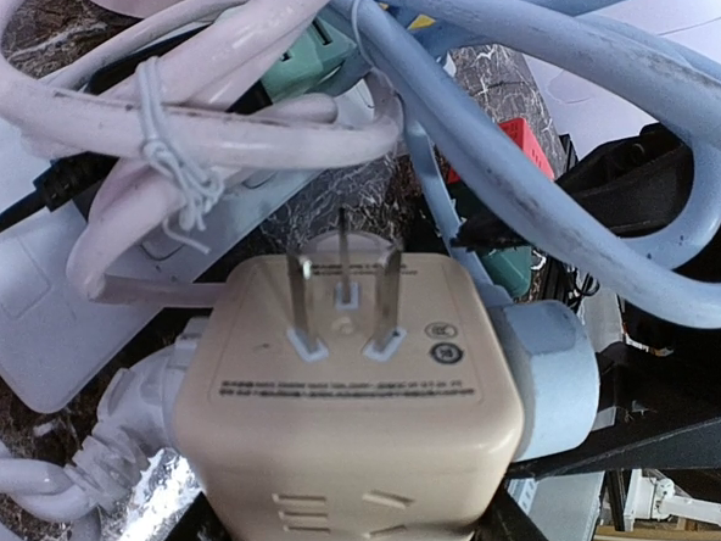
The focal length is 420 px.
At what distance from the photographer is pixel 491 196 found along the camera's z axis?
0.232 feet

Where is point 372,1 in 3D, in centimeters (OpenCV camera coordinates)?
(0.2, -5.2, 7.0)

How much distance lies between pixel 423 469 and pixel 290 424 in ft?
0.065

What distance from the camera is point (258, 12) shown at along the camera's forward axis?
5.5 centimetres

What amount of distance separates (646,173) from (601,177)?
3.5 cm

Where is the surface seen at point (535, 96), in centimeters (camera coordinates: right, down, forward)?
(24.6, -24.4, 51.9)

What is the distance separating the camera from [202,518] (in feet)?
0.227

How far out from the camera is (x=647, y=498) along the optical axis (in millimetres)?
742

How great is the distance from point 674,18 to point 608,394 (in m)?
0.649

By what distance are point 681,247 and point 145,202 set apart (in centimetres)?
9.7

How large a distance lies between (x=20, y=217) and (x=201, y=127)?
9.1 cm

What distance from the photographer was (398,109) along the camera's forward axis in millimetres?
81

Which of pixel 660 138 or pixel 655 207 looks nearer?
pixel 655 207

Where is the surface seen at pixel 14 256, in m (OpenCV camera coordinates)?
(-0.108, -0.005, 0.099)

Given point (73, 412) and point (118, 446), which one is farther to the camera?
point (73, 412)

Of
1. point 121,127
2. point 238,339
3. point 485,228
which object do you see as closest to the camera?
point 121,127

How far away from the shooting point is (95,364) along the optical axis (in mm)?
116

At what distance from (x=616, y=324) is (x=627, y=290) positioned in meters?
0.860

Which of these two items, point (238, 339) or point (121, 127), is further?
point (238, 339)

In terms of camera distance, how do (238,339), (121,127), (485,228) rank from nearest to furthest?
(121,127), (238,339), (485,228)

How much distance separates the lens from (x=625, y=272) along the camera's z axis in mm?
61

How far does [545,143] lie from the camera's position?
508mm

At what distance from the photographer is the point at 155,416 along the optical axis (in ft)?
0.243
